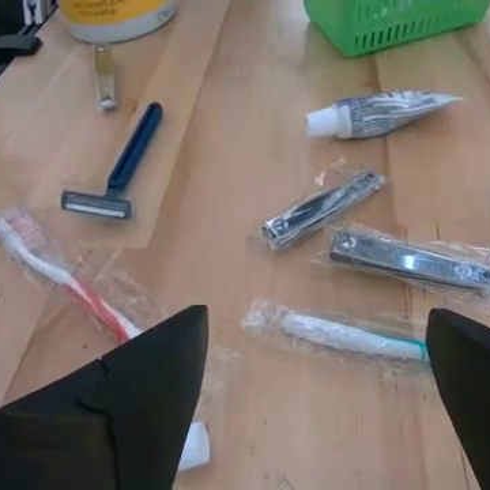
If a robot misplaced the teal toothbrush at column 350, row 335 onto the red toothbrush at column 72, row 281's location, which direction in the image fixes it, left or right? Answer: Right.
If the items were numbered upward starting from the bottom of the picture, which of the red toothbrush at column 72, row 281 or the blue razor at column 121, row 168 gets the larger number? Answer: The blue razor.
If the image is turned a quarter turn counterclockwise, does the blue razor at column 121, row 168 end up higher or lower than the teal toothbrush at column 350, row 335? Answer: Lower.
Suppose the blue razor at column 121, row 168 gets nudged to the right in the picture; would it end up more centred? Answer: Yes.
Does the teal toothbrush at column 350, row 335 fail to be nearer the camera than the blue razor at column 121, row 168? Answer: No.
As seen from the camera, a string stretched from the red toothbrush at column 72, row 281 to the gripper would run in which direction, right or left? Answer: Right.
